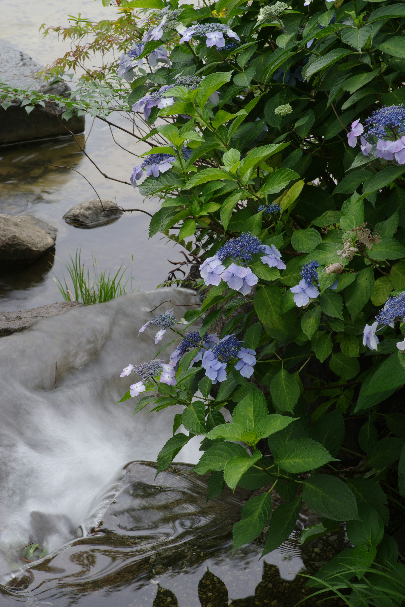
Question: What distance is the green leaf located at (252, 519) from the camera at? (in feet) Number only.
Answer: 3.3

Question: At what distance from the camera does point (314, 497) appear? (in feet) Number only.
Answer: 3.4

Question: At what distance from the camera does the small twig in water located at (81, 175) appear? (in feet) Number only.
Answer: 9.1

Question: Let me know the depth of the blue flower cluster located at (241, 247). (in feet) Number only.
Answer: 3.3

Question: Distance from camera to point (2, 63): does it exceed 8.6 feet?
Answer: Yes.

